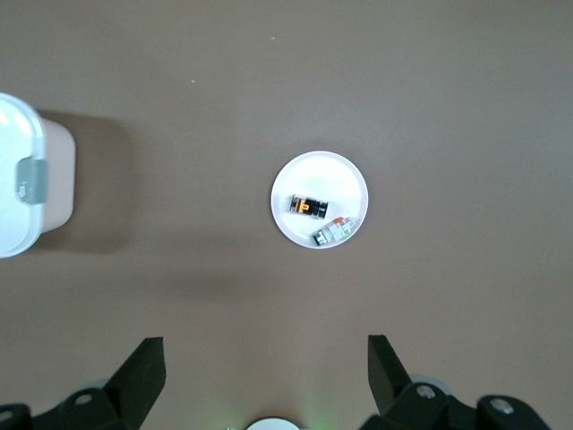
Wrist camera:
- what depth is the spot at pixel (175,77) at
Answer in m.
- 0.637 meters
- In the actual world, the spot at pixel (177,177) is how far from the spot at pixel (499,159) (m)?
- 0.627 meters
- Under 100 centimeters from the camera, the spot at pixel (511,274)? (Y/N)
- Y
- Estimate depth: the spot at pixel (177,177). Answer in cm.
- 65.9 centimeters
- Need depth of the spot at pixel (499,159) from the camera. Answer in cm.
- 67.7 centimeters
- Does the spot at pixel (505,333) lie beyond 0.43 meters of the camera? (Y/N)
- Y
